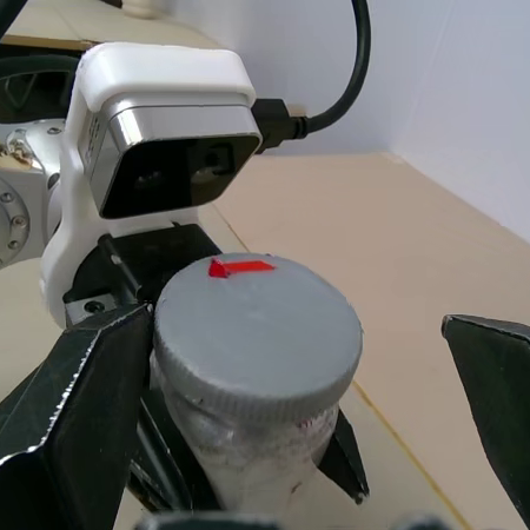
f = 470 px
### Would you mind estimating how wide the lid at pixel column 254, row 322 is? Tell me briefly.
About 44 mm across.

### What is the depth value of the lid at pixel column 254, row 322? Tell me briefly.
Its depth is about 99 mm.

